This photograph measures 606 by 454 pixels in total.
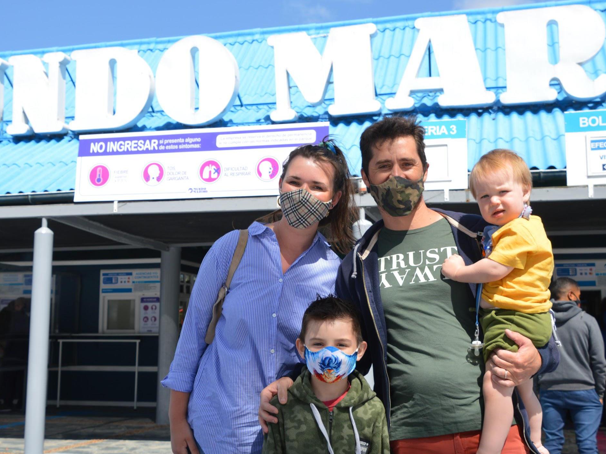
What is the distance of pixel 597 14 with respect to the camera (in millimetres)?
7750

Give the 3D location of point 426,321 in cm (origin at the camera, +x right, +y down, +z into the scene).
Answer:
(45, 34, 242)

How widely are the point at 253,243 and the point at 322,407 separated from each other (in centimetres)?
72

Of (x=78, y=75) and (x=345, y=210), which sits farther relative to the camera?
(x=78, y=75)

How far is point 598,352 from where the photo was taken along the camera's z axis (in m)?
5.92

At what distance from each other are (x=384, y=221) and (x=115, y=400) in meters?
10.8

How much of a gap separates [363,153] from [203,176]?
14.4ft

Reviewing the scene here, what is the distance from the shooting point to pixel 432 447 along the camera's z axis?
7.66 ft

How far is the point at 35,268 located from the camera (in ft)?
24.2

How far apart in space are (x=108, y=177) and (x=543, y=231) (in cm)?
547

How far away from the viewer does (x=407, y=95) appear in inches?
318

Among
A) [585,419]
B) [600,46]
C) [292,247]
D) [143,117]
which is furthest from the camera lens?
[143,117]

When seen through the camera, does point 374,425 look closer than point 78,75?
Yes

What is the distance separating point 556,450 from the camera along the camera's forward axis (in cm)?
598

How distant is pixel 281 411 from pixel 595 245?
30.0 feet

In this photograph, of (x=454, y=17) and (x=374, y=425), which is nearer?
(x=374, y=425)

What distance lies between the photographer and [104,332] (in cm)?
1242

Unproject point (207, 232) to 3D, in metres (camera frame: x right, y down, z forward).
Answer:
(-1.40, 0.08, 9.75)

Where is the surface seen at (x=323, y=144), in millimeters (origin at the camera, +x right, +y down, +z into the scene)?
(88, -353, 2856)

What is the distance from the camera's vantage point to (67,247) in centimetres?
1249

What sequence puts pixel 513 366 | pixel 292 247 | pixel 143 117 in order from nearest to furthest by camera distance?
pixel 513 366 → pixel 292 247 → pixel 143 117

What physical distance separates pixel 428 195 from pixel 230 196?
1974mm

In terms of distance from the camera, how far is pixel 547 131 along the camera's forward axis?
24.6 feet
